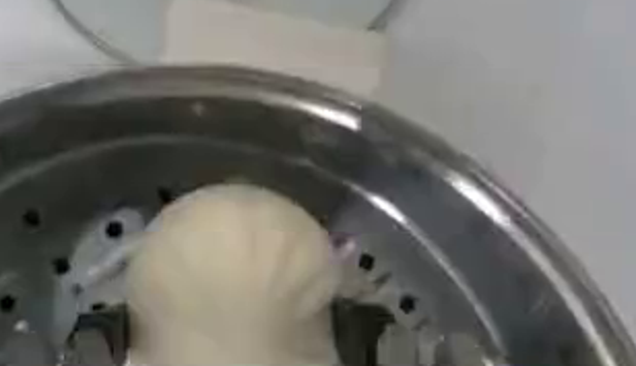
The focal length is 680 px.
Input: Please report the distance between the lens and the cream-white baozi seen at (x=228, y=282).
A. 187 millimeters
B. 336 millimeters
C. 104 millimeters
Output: A
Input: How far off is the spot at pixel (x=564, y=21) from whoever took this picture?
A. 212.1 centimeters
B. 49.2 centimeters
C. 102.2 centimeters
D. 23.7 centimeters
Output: B
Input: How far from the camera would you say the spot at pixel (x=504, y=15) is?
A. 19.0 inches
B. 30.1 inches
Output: A
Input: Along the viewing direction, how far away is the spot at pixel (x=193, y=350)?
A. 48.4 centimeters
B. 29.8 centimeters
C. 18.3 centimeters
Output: C
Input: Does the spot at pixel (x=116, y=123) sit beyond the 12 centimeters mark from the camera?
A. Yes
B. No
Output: A
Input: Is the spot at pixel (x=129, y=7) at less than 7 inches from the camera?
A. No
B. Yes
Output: A
